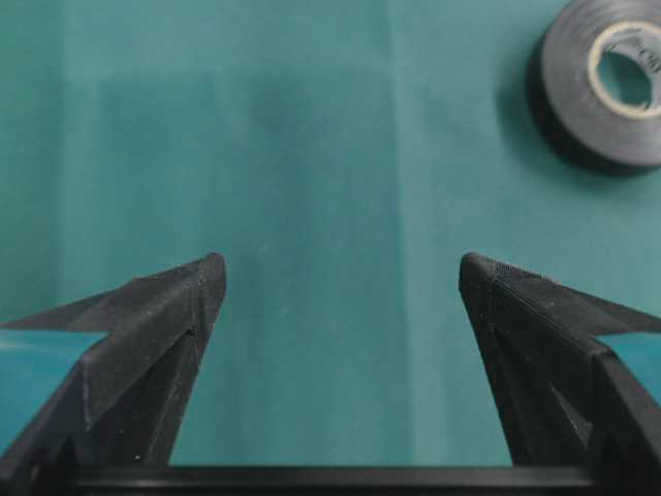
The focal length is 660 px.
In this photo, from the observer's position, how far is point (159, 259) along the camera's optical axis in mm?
234

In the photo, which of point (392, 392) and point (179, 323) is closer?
point (179, 323)

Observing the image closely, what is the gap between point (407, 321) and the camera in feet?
0.77

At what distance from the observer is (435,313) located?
0.772 ft

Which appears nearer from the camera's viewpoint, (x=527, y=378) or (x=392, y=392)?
(x=527, y=378)

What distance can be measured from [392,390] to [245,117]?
0.371ft

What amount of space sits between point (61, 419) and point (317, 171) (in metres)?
0.17

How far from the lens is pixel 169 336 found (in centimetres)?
12.6

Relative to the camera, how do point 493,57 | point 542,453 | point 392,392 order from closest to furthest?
1. point 542,453
2. point 392,392
3. point 493,57

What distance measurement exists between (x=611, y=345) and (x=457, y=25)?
18.7cm

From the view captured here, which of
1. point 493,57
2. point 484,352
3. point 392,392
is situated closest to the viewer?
point 484,352

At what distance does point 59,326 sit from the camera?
10.7cm

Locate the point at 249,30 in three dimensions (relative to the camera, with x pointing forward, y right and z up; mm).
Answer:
(252, -27, 82)

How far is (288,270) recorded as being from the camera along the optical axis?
9.27 inches

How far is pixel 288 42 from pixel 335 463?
0.15 m

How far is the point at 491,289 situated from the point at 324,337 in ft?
0.33

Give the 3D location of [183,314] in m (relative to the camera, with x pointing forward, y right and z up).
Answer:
(0.133, -0.028, -0.014)

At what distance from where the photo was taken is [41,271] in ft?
0.76

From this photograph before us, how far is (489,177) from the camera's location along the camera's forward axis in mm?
246

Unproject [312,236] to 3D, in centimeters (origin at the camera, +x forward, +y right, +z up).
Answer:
(23.8, -0.3, 0.3)

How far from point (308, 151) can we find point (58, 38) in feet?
0.34

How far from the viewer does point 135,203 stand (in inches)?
9.33

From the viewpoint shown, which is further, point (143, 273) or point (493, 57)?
point (493, 57)
